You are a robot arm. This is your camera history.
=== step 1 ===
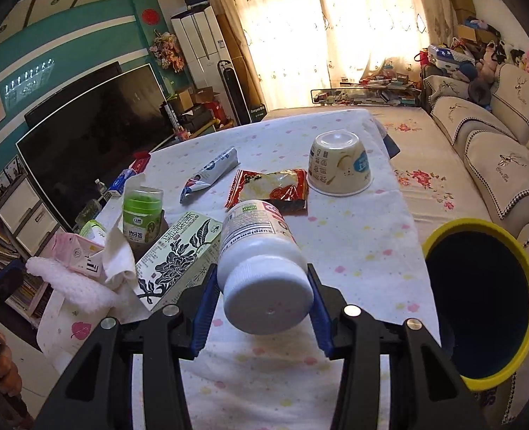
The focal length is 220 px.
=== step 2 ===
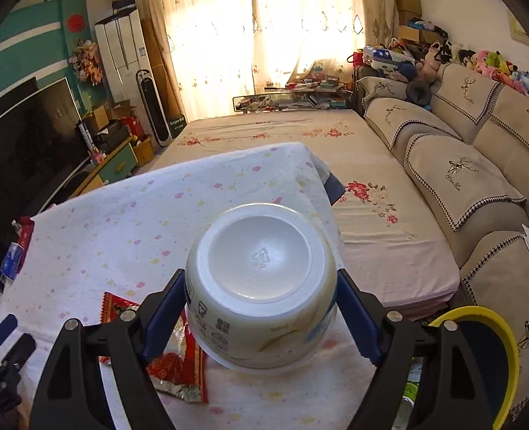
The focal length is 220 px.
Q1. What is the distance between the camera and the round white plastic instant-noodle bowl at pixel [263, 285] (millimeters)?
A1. 85

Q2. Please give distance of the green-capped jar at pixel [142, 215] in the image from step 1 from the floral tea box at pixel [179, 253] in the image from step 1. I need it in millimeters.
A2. 83

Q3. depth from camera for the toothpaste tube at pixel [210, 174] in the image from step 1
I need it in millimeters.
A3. 333

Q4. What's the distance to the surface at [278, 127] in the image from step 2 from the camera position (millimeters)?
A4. 1681

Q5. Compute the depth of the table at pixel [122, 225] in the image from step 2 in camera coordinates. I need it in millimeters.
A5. 224

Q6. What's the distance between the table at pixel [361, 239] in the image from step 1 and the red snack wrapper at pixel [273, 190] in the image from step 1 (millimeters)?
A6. 119

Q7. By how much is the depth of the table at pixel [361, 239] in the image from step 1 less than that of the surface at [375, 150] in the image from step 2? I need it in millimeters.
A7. 1090

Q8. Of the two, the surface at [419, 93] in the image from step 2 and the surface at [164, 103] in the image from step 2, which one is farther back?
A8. surface at [164, 103] in the image from step 2

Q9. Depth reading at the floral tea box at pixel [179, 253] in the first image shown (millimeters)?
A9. 202

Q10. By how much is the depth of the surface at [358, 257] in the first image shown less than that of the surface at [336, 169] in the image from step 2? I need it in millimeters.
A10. 970

